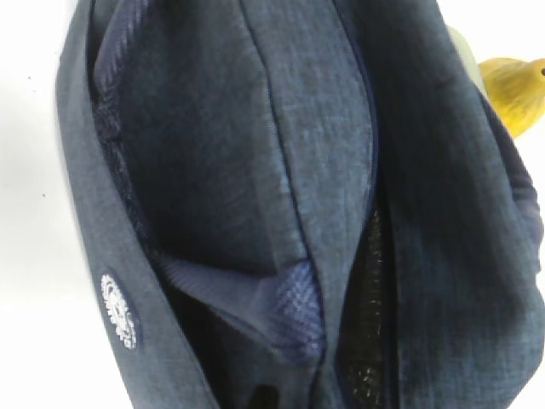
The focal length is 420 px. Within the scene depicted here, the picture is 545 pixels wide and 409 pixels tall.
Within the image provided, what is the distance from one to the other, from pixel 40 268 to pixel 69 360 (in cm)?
5.8

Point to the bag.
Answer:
(256,170)

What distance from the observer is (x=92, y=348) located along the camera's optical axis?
26.0 cm

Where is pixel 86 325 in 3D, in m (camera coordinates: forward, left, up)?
(0.261, 0.115, -0.084)

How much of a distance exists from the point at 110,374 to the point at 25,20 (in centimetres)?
23.9

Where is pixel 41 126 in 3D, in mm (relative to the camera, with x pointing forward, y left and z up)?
(276, 151, 42)

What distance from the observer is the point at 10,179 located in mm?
262

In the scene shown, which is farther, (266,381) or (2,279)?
(2,279)

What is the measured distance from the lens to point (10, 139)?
0.267 metres

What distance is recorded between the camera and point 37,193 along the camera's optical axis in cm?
26.6

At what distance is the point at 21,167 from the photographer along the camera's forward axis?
0.872ft

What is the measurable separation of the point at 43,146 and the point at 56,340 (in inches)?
4.78

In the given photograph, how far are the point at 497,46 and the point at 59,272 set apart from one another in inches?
18.49

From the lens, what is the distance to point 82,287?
10.43 inches

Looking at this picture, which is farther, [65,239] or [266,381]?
[65,239]

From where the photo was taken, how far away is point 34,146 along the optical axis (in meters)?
0.271

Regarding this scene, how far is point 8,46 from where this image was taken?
0.909 feet
